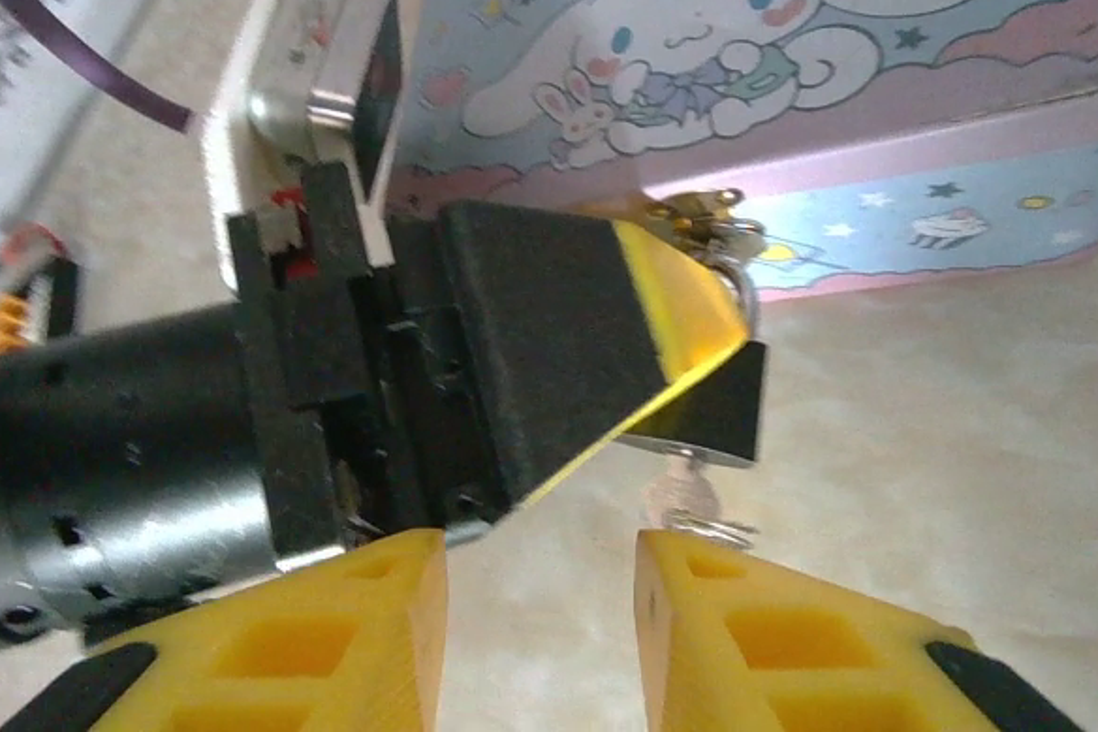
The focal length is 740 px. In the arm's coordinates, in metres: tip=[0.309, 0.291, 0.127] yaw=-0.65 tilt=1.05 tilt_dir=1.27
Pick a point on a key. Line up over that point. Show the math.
Key: pixel (687, 501)
Spot straight below the gripper: (785, 624)
Offset right in the picture ~ -0.006 m
Offset up in the picture ~ 0.023 m
Picture right, in the arm's axes = (cos(yaw), sin(yaw)) = (cos(-0.65), sin(-0.65)) = (0.796, -0.605)
Picture up, in the arm's axes = (-sin(yaw), cos(yaw)) = (0.605, 0.796)
Move = offset right * picture right + offset up * picture up = -0.006 * (0.796, -0.605) + 0.023 * (0.605, 0.796) = (0.009, 0.022) m
New position = tip + move = (0.309, 0.291) + (0.009, 0.022) = (0.318, 0.313) m
Length of the move = sqrt(0.009**2 + 0.022**2) = 0.024 m
Lined up already (within 0.02 m)? 0.024 >= 0.02, so no
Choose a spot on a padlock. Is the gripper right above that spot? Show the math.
Padlock: pixel (711, 411)
Spot straight below the gripper: (785, 624)
Offset right in the picture ~ 0.004 m
Offset up in the picture ~ 0.039 m
Picture right, in the arm's axes = (cos(yaw), sin(yaw)) = (cos(-0.65), sin(-0.65)) = (0.796, -0.605)
Picture up, in the arm's axes = (-sin(yaw), cos(yaw)) = (0.605, 0.796)
Move = offset right * picture right + offset up * picture up = 0.004 * (0.796, -0.605) + 0.039 * (0.605, 0.796) = (0.027, 0.029) m
New position = tip + move = (0.309, 0.291) + (0.027, 0.029) = (0.336, 0.320) m
Length of the move = sqrt(0.027**2 + 0.029**2) = 0.040 m
Lined up (within 0.02 m)? 0.040 >= 0.02, so no
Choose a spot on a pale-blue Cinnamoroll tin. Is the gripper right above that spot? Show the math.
Pale-blue Cinnamoroll tin: pixel (835, 38)
Spot straight below the gripper: (785, 624)
Offset right in the picture ~ 0.048 m
Offset up in the picture ~ 0.103 m
Picture right, in the arm's axes = (cos(yaw), sin(yaw)) = (cos(-0.65), sin(-0.65)) = (0.796, -0.605)
Picture up, in the arm's axes = (-sin(yaw), cos(yaw)) = (0.605, 0.796)
Move = offset right * picture right + offset up * picture up = 0.048 * (0.796, -0.605) + 0.103 * (0.605, 0.796) = (0.101, 0.053) m
New position = tip + move = (0.309, 0.291) + (0.101, 0.053) = (0.410, 0.344) m
Length of the move = sqrt(0.101**2 + 0.053**2) = 0.114 m
Lined up (within 0.02 m)? 0.114 >= 0.02, so no
